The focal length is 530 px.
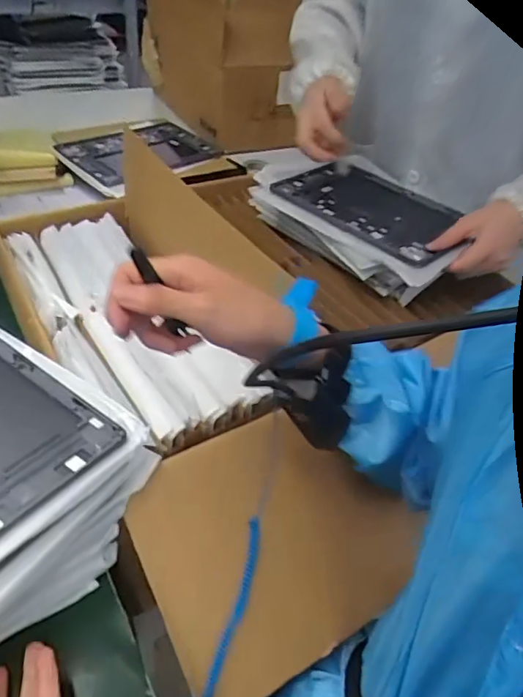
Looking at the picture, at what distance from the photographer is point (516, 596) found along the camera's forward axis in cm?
27.0

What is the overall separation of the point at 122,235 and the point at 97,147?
274 millimetres

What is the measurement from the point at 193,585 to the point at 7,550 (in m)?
0.168

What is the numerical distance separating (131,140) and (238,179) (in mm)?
248

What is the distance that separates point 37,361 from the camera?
0.469 m

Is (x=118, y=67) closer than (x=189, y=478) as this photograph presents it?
No

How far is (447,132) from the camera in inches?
29.67

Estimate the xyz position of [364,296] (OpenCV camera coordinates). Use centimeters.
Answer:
(13.3, -6.7, 68.8)

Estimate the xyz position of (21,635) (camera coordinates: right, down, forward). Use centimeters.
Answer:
(-17.7, 21.2, 39.2)

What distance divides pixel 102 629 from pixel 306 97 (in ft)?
2.100

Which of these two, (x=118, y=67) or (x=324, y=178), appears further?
(x=118, y=67)

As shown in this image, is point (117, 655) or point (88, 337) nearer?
point (117, 655)

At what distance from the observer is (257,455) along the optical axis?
484 mm

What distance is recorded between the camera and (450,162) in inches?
31.16

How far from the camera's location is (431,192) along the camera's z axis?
826mm

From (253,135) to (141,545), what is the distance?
2.826ft

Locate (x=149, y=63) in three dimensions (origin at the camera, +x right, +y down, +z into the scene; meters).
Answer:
(-0.267, -0.679, 1.263)

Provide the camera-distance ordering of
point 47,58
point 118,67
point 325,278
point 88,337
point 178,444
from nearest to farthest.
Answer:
point 178,444, point 88,337, point 325,278, point 47,58, point 118,67

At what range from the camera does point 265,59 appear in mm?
972

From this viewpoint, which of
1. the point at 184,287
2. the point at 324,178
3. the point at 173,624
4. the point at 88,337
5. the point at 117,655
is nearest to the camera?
the point at 184,287

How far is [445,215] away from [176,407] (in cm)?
45.6

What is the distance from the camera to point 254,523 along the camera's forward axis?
0.471 m

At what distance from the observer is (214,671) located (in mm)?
437
